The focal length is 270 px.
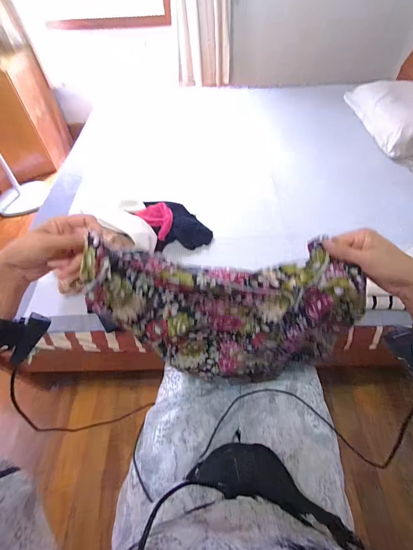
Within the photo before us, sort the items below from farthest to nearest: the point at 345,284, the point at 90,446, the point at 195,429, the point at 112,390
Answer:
1. the point at 112,390
2. the point at 90,446
3. the point at 195,429
4. the point at 345,284

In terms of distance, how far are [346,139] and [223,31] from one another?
1.137 metres

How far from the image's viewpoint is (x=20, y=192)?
1.876 meters

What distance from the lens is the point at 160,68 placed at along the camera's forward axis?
2.010 metres

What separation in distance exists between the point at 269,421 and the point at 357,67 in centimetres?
271.5

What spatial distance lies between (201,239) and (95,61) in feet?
6.292

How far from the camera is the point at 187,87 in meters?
2.008

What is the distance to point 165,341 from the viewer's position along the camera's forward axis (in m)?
0.555

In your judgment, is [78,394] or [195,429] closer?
[195,429]

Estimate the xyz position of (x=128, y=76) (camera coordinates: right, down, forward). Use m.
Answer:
(-0.598, -1.515, 2.065)

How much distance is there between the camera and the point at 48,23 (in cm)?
174.2

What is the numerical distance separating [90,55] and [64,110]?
0.451 meters

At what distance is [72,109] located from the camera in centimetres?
215.1

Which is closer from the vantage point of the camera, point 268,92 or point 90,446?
point 90,446

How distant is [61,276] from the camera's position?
0.356 meters

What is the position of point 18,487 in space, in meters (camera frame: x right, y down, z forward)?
(-0.214, 0.242, 0.309)

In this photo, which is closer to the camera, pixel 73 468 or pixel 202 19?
pixel 73 468

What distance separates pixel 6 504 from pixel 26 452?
0.814 metres

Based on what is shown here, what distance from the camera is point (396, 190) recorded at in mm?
1189

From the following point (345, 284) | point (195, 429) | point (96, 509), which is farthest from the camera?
point (96, 509)

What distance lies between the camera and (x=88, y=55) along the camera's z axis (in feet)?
6.330

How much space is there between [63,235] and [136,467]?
48.6 centimetres

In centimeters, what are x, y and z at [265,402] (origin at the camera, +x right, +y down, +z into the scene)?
(14.8, 32.1, 68.1)
